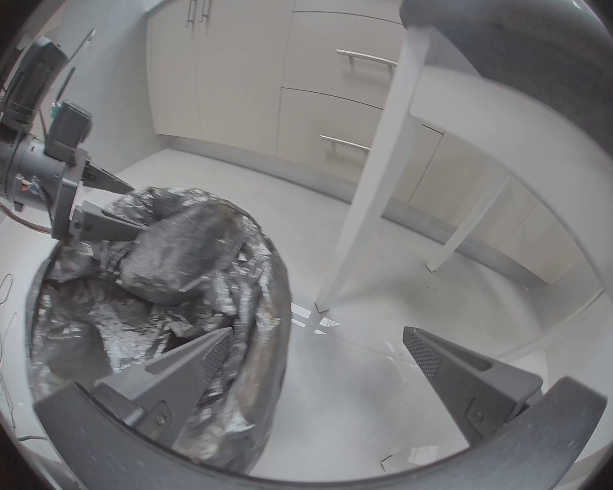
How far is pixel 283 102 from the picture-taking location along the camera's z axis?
43.5 cm

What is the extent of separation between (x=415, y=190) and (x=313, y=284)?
1.300ft

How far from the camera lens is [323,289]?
12.24 inches

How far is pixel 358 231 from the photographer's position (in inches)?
7.54

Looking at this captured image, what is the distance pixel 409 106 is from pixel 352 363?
0.379 m

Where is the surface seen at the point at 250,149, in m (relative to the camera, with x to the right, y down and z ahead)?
(-0.206, -0.343, 0.588)

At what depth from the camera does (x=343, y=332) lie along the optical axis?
1.093ft

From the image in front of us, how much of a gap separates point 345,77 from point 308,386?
0.667m

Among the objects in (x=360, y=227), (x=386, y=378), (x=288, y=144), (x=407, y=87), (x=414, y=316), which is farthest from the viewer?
(x=288, y=144)

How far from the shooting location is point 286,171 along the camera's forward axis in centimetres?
66.4

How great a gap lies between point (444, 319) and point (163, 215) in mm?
589

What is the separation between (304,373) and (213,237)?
276 mm

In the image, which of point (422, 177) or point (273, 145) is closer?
point (422, 177)

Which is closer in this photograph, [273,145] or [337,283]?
[337,283]

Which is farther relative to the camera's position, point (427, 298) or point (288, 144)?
point (288, 144)

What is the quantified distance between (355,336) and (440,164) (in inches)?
18.81

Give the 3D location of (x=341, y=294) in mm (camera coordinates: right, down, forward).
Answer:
(79, 112, 391)

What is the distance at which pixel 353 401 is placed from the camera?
0.245 meters

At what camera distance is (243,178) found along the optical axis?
658mm

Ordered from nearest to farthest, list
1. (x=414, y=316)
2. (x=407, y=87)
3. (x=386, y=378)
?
(x=407, y=87) < (x=386, y=378) < (x=414, y=316)

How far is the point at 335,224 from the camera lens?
0.550 metres

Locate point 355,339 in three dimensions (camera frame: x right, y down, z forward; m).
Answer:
(0.097, 0.190, 0.325)

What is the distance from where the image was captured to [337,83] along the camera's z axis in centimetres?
35.1
